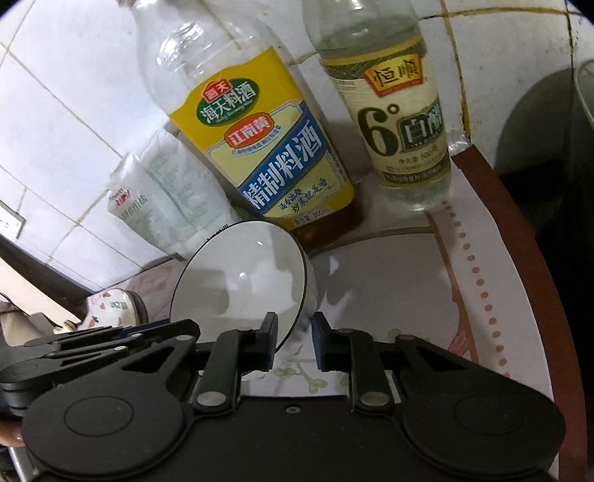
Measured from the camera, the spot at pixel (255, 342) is 4.0 in away.
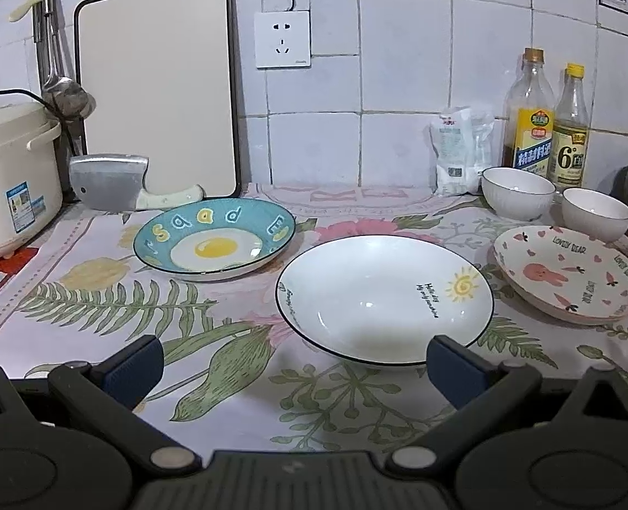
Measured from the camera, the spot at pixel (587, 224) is 18.7 in away.
